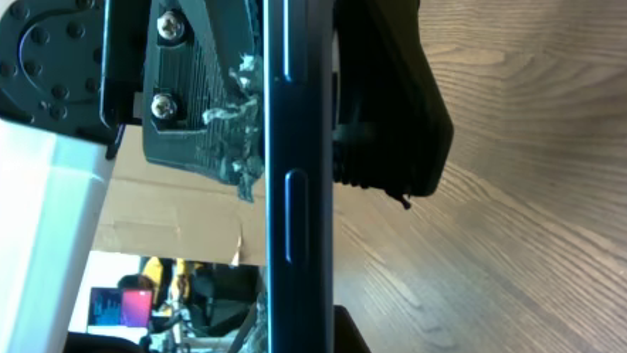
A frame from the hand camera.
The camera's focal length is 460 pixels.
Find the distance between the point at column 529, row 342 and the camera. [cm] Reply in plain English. Roughly 37.5 cm from the viewpoint.
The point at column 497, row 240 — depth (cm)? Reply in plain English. Maybe 42.3 cm.
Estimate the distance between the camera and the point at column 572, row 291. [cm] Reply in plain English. It's about 34.4 cm away.
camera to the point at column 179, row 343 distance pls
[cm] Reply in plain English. The depth is 323.4 cm.
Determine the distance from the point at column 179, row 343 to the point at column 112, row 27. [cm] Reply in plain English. Somewhere around 343.8 cm.
